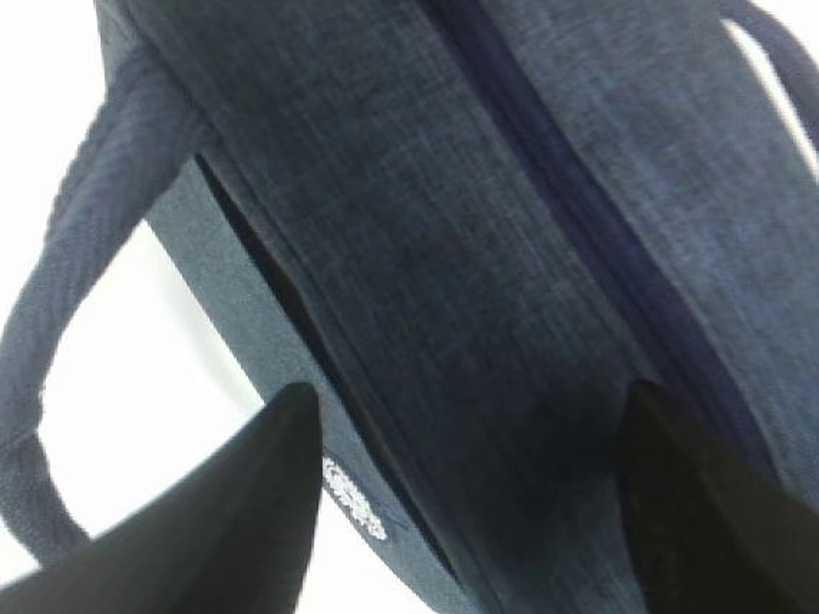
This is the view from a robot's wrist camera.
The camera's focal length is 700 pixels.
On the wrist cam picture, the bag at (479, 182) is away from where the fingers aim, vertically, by 45 millimeters up.
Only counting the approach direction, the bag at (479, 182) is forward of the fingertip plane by 10 millimeters.
